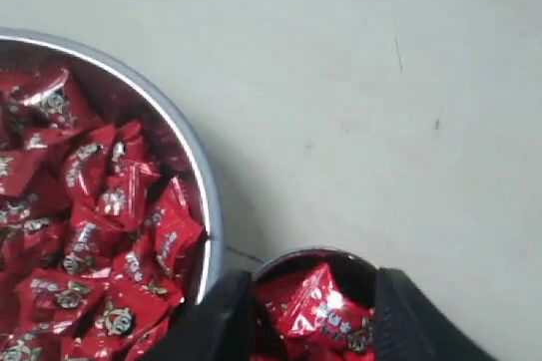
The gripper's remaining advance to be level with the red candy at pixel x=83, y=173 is 12 cm.
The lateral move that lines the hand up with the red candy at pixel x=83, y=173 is 11 cm left.
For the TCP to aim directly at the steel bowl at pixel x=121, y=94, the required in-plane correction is 10 cm left and 2 cm up.
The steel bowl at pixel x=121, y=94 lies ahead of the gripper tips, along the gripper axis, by 15 cm.
